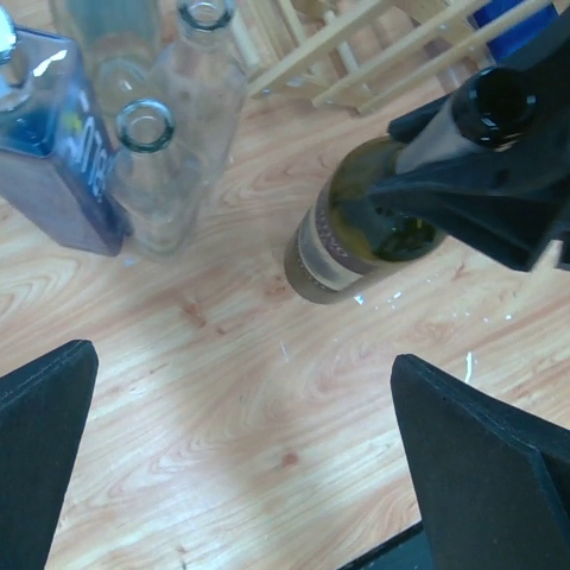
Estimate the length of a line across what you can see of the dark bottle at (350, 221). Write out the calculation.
Physical span ≈ 6.7 cm
Opposite edges: (328, 182), (382, 277)
Span in pixels = √((382 - 328)² + (277 - 182)²) = 109 px
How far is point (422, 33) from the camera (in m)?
0.392
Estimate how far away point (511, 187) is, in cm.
17.5
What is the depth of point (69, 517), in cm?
47.0
